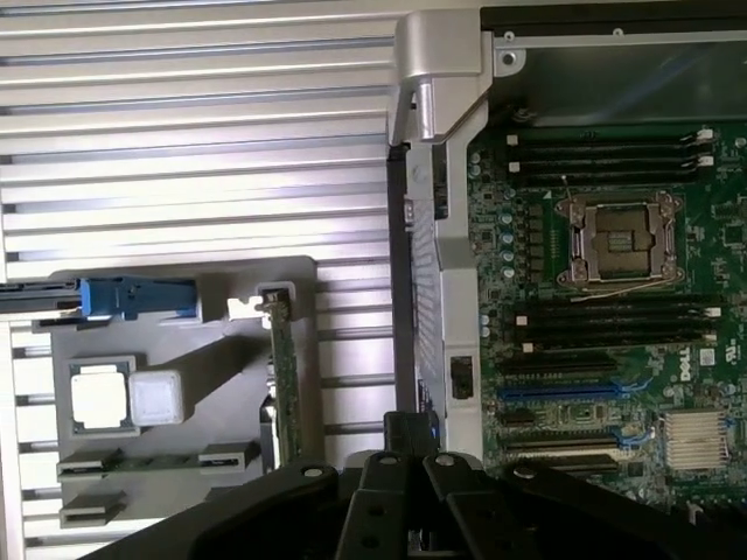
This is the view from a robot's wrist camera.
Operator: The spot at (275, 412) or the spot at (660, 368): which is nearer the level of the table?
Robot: the spot at (660, 368)
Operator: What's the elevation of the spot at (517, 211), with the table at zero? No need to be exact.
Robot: ~2 cm
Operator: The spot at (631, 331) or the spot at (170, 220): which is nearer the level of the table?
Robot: the spot at (170, 220)
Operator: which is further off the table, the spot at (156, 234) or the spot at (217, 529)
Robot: the spot at (217, 529)
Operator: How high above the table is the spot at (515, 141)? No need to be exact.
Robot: ~4 cm
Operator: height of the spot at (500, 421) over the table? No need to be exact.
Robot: ~2 cm
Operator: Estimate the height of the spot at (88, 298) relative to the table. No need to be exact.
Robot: ~17 cm
